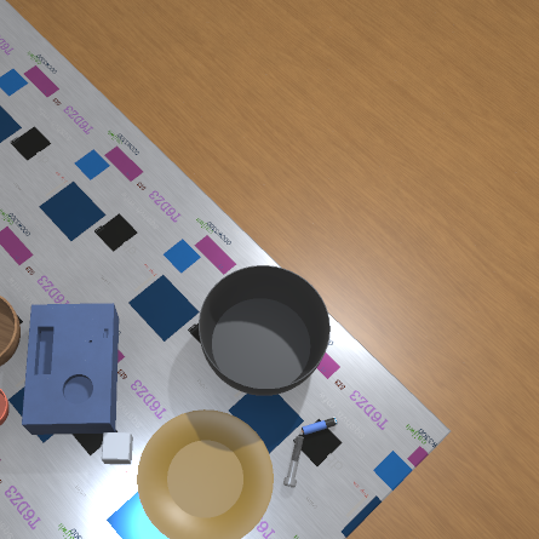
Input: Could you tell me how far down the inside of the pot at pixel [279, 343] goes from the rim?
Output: About 7 centimetres
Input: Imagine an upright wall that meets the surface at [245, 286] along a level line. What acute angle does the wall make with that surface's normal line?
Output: About 75 degrees
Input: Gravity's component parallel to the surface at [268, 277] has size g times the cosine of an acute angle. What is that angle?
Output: About 7 degrees
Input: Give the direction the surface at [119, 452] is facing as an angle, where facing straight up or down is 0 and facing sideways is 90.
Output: About 1 degree
